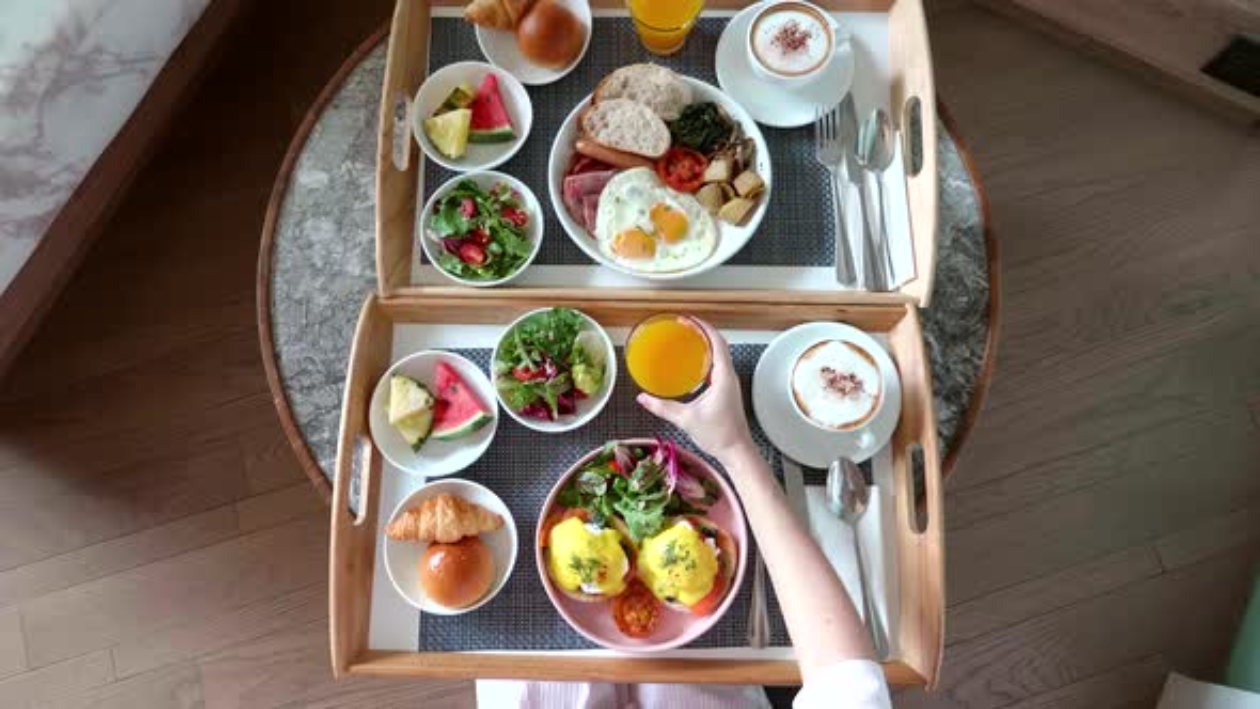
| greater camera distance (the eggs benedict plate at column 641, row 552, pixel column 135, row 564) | Pixel column 135, row 564. |
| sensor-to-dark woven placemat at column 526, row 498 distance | 1.21 m. |
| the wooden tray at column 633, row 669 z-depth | 1.16 m. |
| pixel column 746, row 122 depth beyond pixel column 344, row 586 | 0.18 m. |
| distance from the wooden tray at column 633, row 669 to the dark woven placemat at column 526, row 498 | 0.20 m. |
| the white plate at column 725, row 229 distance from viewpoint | 1.30 m. |
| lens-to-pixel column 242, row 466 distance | 1.77 m. |
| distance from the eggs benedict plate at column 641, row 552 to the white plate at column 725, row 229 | 0.37 m. |
